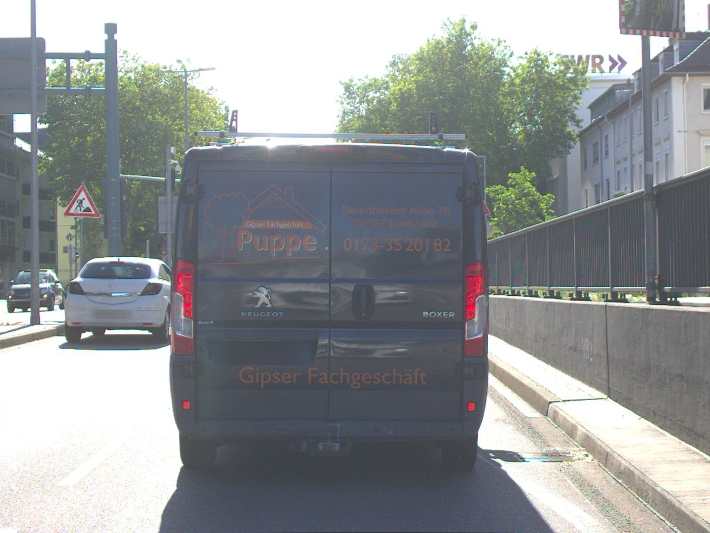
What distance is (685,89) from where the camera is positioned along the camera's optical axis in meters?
79.6

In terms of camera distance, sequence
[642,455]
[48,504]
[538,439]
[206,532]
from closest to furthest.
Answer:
1. [206,532]
2. [48,504]
3. [642,455]
4. [538,439]

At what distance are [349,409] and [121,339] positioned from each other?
1767cm

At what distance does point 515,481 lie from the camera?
1010 centimetres

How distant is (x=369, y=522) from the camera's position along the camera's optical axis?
8449 mm

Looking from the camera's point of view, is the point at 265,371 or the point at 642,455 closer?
the point at 265,371

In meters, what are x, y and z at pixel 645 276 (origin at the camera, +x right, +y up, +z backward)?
(2.72, -0.10, -14.16)

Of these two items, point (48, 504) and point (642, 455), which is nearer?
point (48, 504)

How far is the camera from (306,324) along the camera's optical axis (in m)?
9.33

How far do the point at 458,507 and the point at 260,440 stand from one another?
126 cm

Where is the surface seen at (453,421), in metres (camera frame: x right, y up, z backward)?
(0.60, -0.95, -9.33)

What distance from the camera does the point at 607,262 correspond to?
16.4 m

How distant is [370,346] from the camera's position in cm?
939

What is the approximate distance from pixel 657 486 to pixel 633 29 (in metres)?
4.26

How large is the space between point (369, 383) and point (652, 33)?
180 inches

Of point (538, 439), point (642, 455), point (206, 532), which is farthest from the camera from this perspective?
point (538, 439)

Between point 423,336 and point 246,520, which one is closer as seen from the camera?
point 246,520

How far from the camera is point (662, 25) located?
12.6m

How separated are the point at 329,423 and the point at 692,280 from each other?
13.3 ft

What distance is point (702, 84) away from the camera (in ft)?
260

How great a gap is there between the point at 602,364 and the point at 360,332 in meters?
5.72

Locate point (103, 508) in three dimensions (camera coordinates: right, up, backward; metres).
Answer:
(-1.48, -1.41, -8.96)

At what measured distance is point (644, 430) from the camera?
454 inches
